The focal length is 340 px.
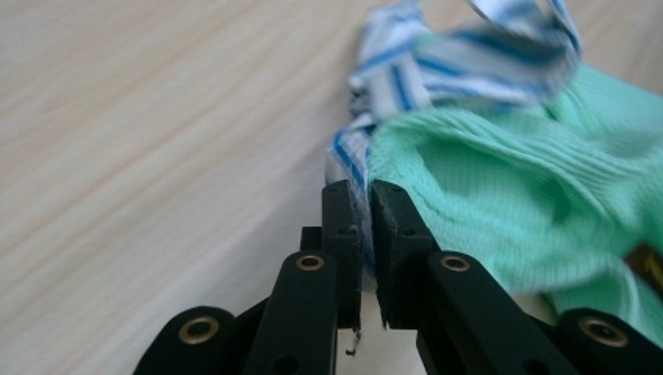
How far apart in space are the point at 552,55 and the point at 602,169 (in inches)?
2.00

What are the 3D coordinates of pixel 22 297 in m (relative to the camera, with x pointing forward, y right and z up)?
(0.124, -0.114, -0.041)

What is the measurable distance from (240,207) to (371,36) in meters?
0.095

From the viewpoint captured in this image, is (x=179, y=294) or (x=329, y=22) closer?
(x=179, y=294)

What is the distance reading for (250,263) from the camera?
13.2cm

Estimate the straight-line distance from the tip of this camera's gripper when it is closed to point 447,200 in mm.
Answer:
33

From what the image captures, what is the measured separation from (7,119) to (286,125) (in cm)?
12.6

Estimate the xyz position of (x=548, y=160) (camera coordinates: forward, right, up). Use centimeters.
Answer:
(11.9, 7.6, 1.0)

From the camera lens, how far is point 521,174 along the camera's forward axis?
12.5 cm

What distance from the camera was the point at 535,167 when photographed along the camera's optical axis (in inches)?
4.74

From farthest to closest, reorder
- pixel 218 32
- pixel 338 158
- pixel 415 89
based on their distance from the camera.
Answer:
pixel 218 32 → pixel 415 89 → pixel 338 158

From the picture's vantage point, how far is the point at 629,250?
11.7 centimetres

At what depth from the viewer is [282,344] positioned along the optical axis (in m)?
0.051

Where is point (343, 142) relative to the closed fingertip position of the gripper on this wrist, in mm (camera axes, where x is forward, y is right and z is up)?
(-1, -6, 22)

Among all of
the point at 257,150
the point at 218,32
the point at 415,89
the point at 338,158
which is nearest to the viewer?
the point at 338,158

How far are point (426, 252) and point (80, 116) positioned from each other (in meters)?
0.165

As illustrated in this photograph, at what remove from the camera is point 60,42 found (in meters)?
0.171

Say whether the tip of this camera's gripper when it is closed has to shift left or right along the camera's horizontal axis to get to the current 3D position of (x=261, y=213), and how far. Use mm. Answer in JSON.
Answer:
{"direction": "left", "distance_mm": 38}

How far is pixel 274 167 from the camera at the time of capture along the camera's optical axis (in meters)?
0.149

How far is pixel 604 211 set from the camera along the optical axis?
11.3 centimetres

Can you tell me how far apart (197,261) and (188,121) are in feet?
0.217

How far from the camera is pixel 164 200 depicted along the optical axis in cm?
14.1

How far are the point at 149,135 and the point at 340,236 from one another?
118 millimetres

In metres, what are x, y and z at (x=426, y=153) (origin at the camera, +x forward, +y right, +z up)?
(0.129, 0.036, 0.013)

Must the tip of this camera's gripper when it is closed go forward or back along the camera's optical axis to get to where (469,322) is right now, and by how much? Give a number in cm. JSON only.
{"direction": "back", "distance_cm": 6.0}
